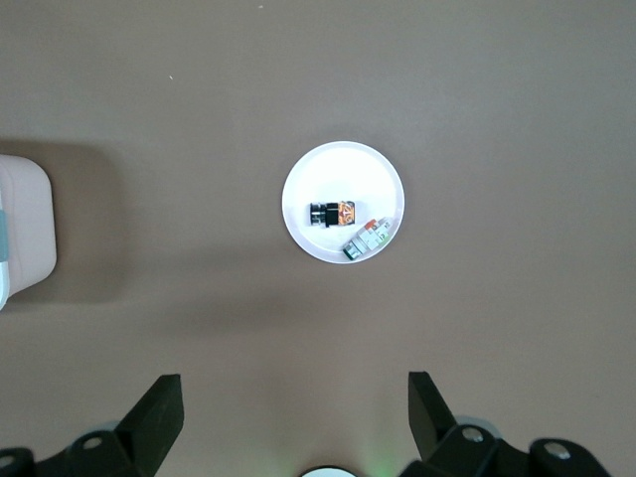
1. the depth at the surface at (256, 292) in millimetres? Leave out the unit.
621
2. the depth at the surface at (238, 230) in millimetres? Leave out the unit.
606
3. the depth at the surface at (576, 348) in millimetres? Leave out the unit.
628
